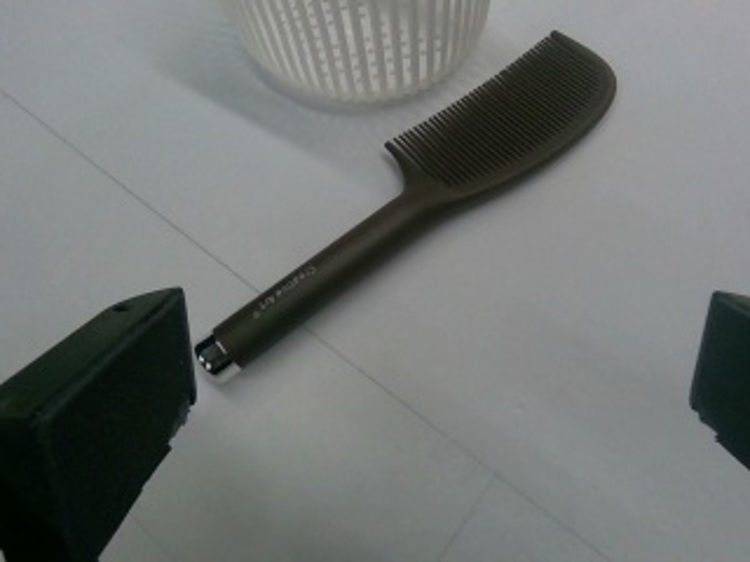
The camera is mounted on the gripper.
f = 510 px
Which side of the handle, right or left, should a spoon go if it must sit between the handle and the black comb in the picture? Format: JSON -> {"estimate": "right"}
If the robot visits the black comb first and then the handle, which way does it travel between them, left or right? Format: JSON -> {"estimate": "left"}
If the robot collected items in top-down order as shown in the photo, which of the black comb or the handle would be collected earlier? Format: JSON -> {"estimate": "the black comb"}
